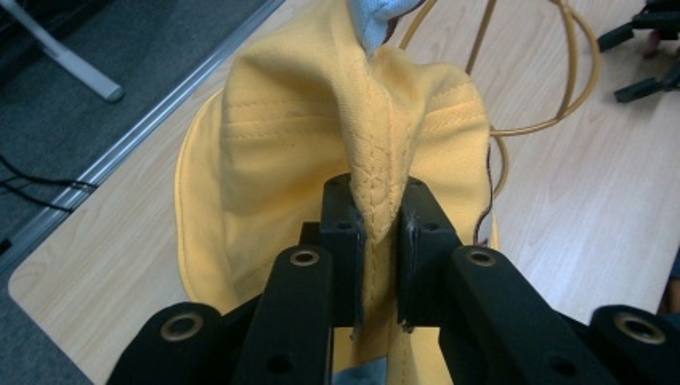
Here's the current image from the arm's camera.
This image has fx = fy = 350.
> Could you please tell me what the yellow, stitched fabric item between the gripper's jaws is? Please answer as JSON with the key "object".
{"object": "hat"}
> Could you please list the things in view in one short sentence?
A fabric hat held by a gripper, a table, some cables and a carpeted floor are in view.
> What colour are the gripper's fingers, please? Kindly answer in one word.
Black
> More than 2000 mm between the camera and point [34, 148]? Yes or no?
No.
> Would you say point [560, 111] sits under 300 mm away from the camera? Yes or no?
No.
> I'd like the distance from the camera to the yellow hat at [353, 130]. Answer in a sentence.
The picture puts the yellow hat at [353, 130] at a depth of 88 mm.
> From the camera's point of view, which is nearer: point [74, 119] or point [141, 215]? Answer in a sentence.
Between point [74, 119] and point [141, 215], the one more in the foreground is point [141, 215].
